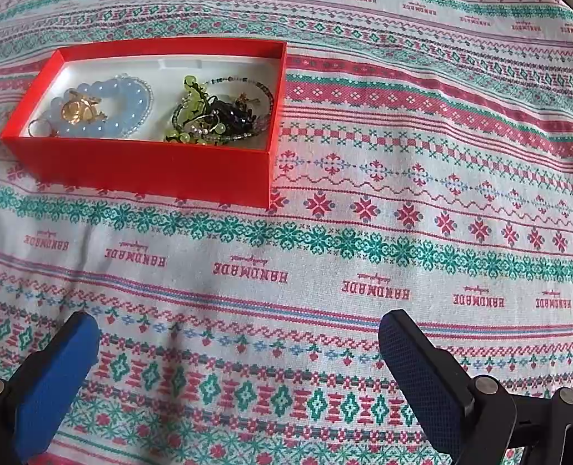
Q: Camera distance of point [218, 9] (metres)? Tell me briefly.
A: Close to 0.282 m.
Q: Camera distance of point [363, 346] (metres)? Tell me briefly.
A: Close to 0.179 m.
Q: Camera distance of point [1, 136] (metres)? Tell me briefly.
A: Close to 0.159 m.
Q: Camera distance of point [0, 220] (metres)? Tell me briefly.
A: Close to 0.185 m.
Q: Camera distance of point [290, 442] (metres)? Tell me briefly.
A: Close to 0.146 m.
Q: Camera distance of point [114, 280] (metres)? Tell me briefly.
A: Close to 0.184 m.
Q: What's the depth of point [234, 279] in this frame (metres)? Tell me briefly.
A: It's roughly 0.188 m from the lens.
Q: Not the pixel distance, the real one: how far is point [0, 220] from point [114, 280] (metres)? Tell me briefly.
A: I'd say 0.111 m.
